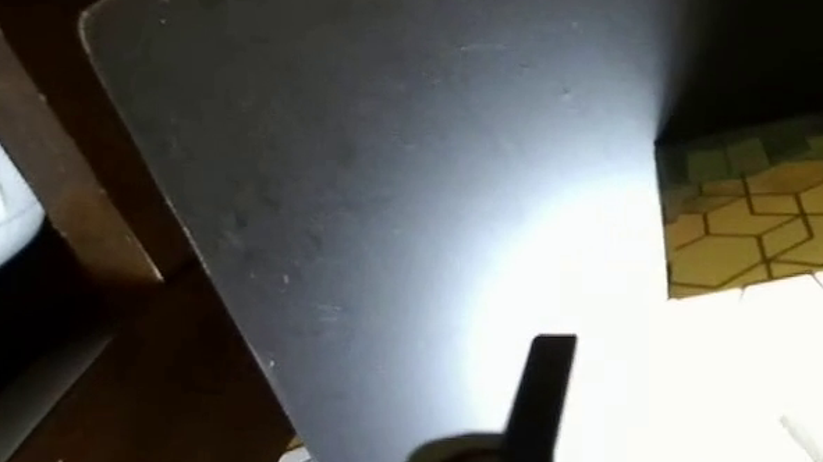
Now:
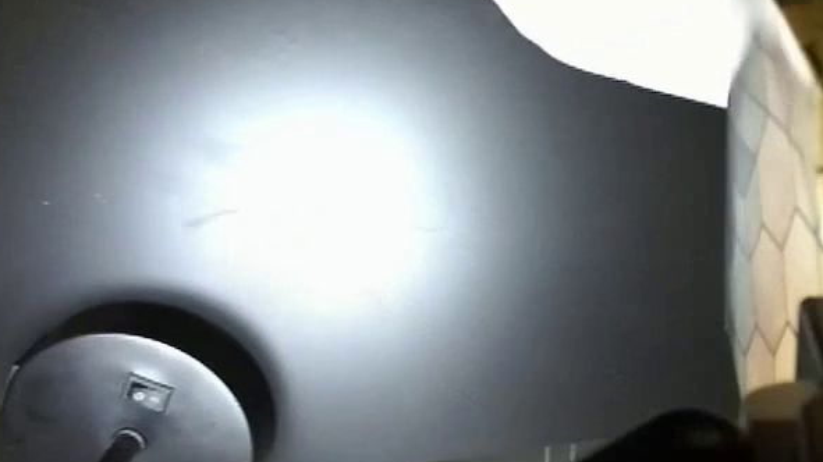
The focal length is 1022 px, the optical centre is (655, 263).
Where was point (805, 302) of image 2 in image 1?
moved
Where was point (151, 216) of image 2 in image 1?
[588, 434]
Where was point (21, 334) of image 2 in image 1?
out of view
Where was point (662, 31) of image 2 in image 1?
out of view
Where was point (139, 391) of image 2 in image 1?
out of view
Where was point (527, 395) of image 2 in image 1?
out of view
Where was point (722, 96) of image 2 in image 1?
out of view
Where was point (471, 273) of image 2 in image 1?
out of view
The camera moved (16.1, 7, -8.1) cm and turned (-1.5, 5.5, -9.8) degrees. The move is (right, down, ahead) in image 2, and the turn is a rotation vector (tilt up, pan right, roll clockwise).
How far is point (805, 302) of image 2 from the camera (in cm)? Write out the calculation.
In image 1: it moved, so can't triangulate
Depth ≈ 16.6 cm
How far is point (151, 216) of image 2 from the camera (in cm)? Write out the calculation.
In image 1: (588, 434)
Lens distortion: small
With the camera's turn undone = (588, 434) rotated by (1.5, -5.5, 9.8) degrees = (463, 386)
Shift in x = 463 - 151 = 312 px
Pixels from centre = 463 - 655 = -192 px
Depth = (focal length * move right - pixels from centre * move ahead) / shift = (1022 * 16.1 - (-192) * (-8.1)) / 312 = (16454.2 - 1555.2) / 312 = 14899 / 312 = 47.8 cm
